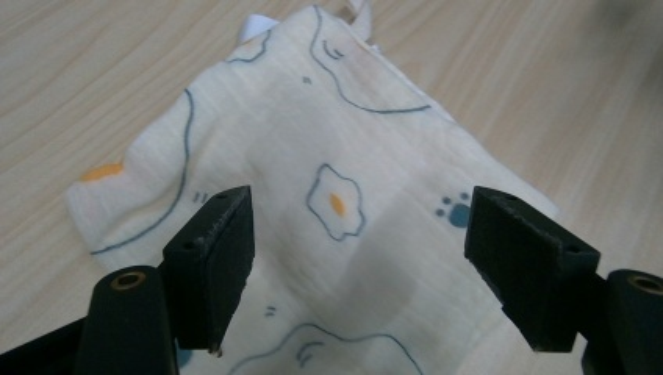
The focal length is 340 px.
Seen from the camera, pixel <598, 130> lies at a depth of 173 millimeters.
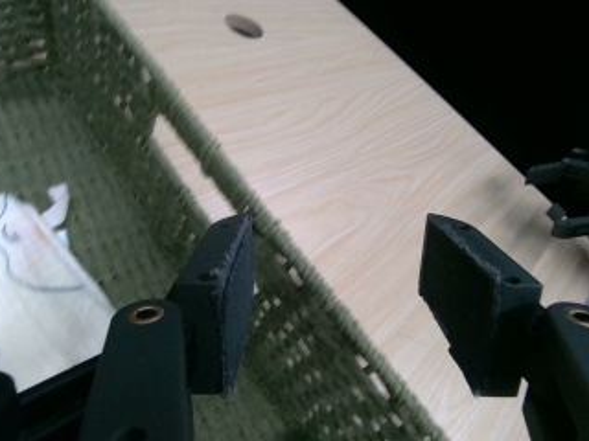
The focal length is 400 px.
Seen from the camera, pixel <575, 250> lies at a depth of 517 millimeters.
